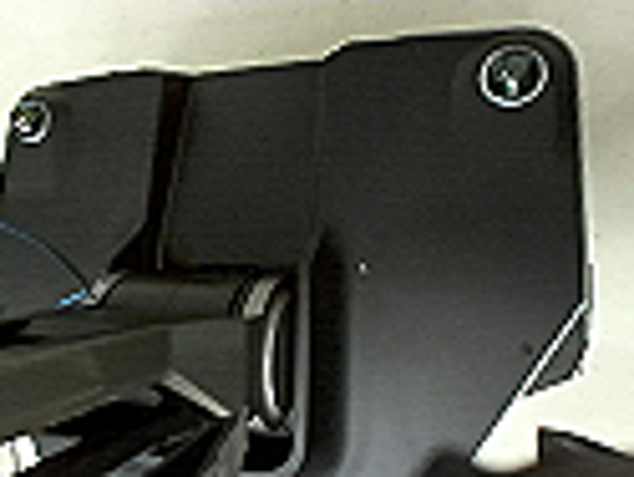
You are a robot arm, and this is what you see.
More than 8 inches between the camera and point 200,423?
yes
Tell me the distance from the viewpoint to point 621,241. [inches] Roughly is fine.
Point 621,241 appears at a camera distance of 24 inches.
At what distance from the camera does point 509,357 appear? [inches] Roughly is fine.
Measured from the camera, point 509,357 is 15 inches away.
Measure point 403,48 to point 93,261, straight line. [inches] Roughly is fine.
The actual distance between point 403,48 and point 93,261 is close to 15 inches.
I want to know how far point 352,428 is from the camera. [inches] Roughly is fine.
Looking through the camera, point 352,428 is about 15 inches away.
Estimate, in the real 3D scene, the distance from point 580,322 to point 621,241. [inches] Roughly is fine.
Between point 580,322 and point 621,241, the distance is 12 inches.
